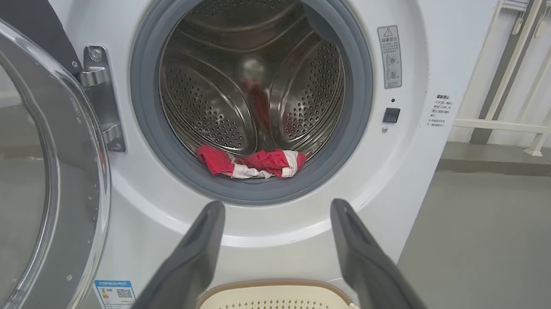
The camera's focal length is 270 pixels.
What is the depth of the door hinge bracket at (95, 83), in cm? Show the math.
Real size ≈ 13.7 cm
Endpoints: (88, 46), (109, 150)
Size in pixels = √((109 − 88)² + (150 − 46)²) = 106 px
Distance from the camera = focal length × real size ÷ size in pixels = 270 × 13.7 ÷ 106 = 34.9 cm
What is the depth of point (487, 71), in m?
1.367
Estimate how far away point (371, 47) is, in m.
0.364
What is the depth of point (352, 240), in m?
0.084
